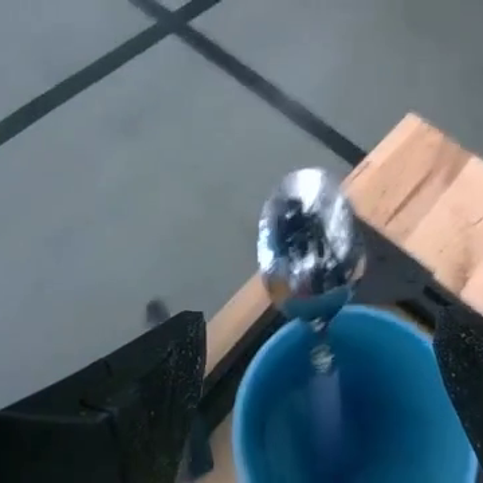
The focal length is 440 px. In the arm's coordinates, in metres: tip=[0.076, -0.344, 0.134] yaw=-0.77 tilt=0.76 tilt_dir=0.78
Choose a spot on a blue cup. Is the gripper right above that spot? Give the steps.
Blue cup: at (391, 366)
Spot straight below the gripper: (309, 357)
Offset right in the image ≈ 0.033 m
Offset up in the image ≈ -0.003 m
Image right, in the arm's axes = (cos(yaw), sin(yaw)) = (cos(-0.77), sin(-0.77)) = (0.718, -0.696)
Image up, in the arm's axes = (-sin(yaw), cos(yaw)) = (0.696, 0.718)
Move = offset right × image right + offset up × image up = 0.033 × (0.718, -0.696) + (-0.003) × (0.696, 0.718) = (0.022, -0.025) m
Goal = tip + move = (0.076, -0.344) + (0.022, -0.025) = (0.098, -0.369) m
Distance to move = √(0.022² + (-0.025)²) = 0.033 m
Lined up (within 0.02 m)? 0.033 ≥ 0.02, so no
